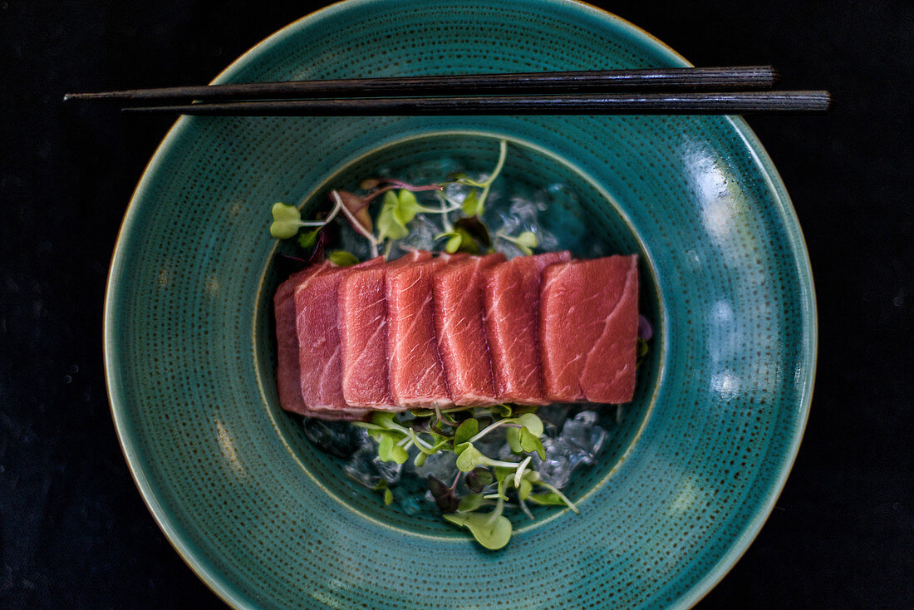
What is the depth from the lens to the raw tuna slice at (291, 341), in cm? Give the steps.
Edge pixels: (310, 266), (300, 414)
Physical size across the view ≈ 6.1 cm
Size in pixels = √((310 - 300)² + (414 - 266)²) = 148 px
Focal length ≈ 1260 px
Distance from the camera = focal length × physical size / size in pixels = 1260 × 6.1 / 148 = 51.9 cm
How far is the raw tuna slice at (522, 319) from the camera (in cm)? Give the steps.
Edge pixels: (531, 255), (504, 401)
Physical size across the view ≈ 6.0 cm
Size in pixels = √((531 - 504)² + (401 - 255)²) = 148 px
Distance from the camera = focal length × physical size / size in pixels = 1260 × 6.0 / 148 = 51.1 cm
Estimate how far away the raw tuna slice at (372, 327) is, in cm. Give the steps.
Edge pixels: (377, 258), (362, 407)
Physical size across the view ≈ 6.0 cm
Size in pixels = √((377 - 362)² + (407 - 258)²) = 150 px
Distance from the camera = focal length × physical size / size in pixels = 1260 × 6.0 / 150 = 50.4 cm
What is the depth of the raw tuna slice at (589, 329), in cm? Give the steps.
Edge pixels: (590, 259), (590, 401)
Physical size across the view ≈ 5.8 cm
Size in pixels = 401 - 259 = 142 px
Distance from the camera = focal length × physical size / size in pixels = 1260 × 5.8 / 142 = 51.5 cm
